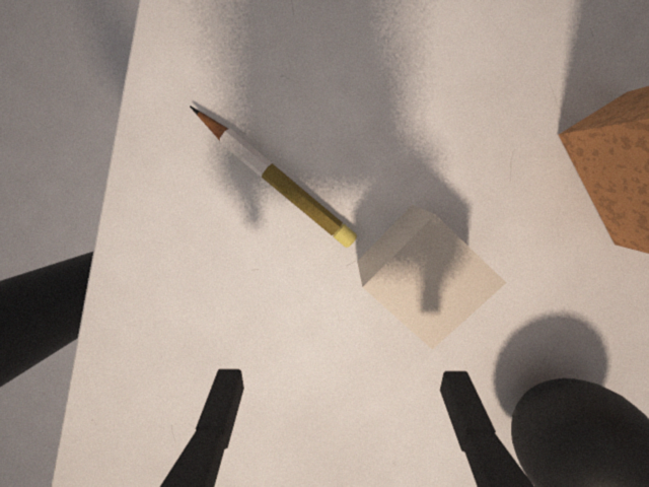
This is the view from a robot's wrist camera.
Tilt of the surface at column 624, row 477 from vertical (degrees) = 67
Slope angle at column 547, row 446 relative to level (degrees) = 64
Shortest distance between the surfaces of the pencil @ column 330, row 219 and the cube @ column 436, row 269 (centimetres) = 1
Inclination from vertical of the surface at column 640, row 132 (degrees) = 0
